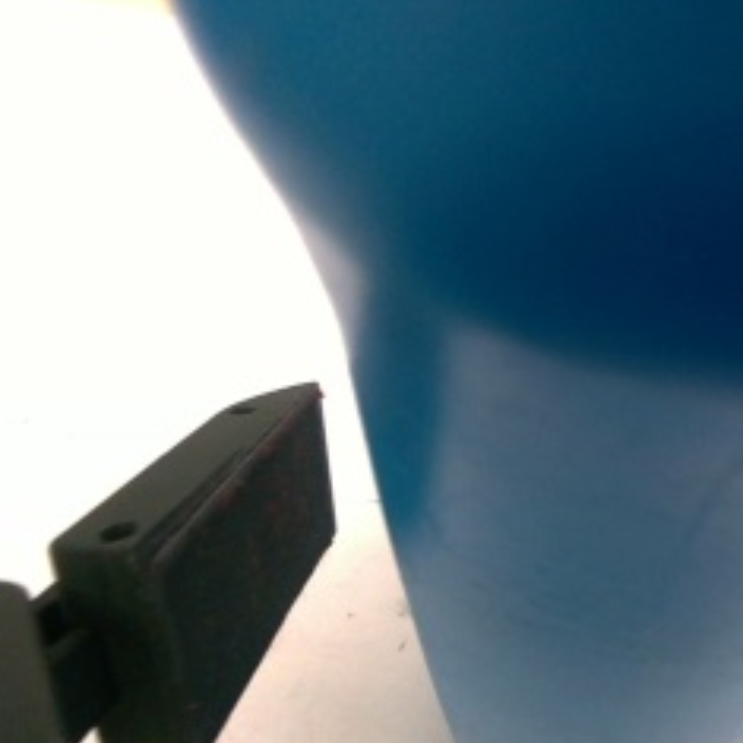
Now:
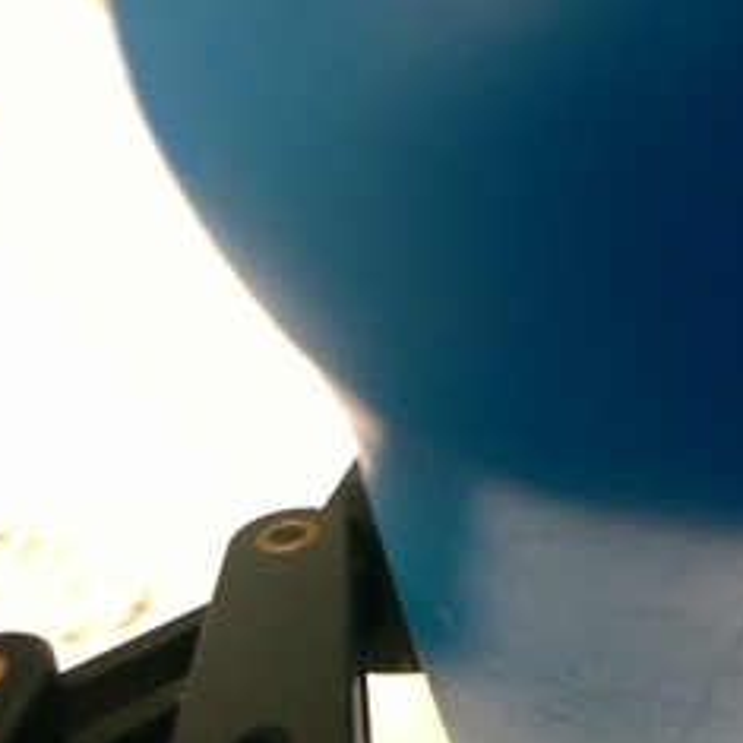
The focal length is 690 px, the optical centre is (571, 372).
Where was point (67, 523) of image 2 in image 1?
out of view
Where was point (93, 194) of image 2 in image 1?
out of view
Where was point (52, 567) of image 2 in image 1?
out of view
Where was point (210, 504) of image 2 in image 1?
out of view
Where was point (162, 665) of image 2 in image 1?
on the gripper
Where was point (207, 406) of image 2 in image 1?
out of view
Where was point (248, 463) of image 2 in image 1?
[44, 451]
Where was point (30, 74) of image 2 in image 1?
out of view
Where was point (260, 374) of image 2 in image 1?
[54, 347]
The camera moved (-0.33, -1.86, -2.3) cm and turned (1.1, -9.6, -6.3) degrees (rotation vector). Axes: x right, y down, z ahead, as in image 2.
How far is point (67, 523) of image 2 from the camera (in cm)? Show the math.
Same point in image 1: out of view, so can't triangulate
Estimated depth ≈ 21.1 cm
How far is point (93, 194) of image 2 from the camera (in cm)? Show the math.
Same point in image 1: out of view, so can't triangulate
Estimated depth ≈ 30.9 cm
